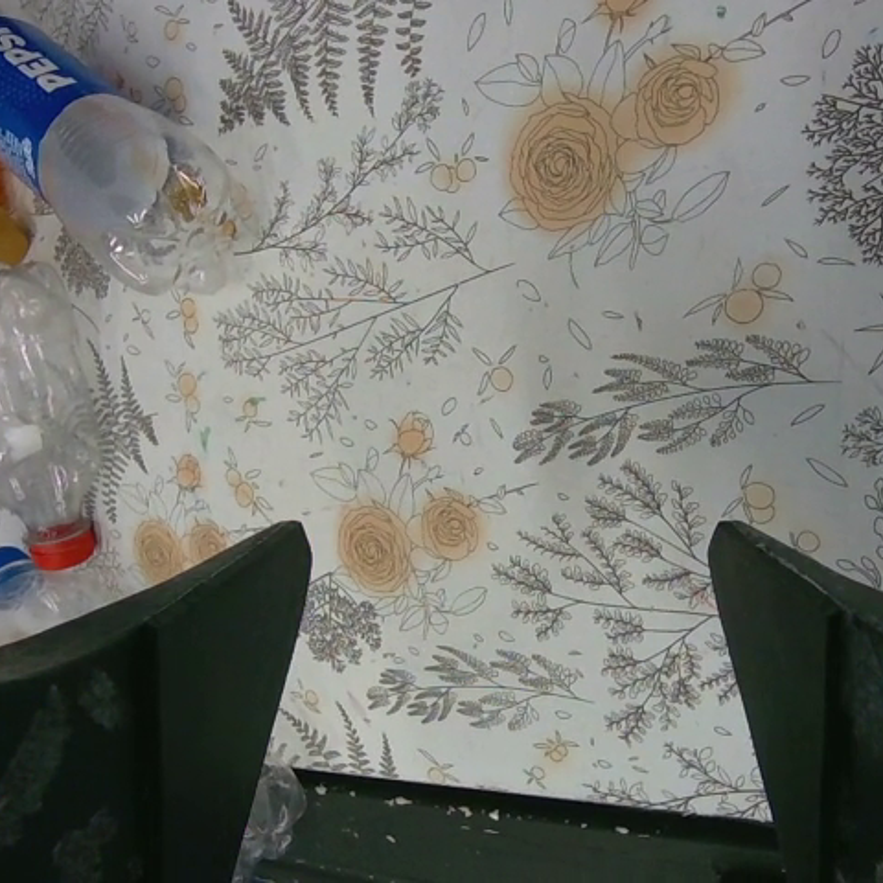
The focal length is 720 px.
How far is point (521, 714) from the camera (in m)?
0.288
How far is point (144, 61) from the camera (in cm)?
32.3
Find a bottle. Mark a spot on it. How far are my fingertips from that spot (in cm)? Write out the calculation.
Where the fingertips would meet: at (504, 543), depth ~ 14.9 cm
Bottle: at (140, 192), depth ~ 26.3 cm
Forward = object depth - fingertip depth = 26.3 - 14.9 = 11.4 cm
Right of the fingertips ~ -13.6 cm
Down from the fingertips ~ -11.4 cm
Total distance = sqrt(forward**2 + right**2 + down**2) = sqrt(11.4**2 + (-13.6)**2 + (-11.4)**2) = 21.1 cm
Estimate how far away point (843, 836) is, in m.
0.091
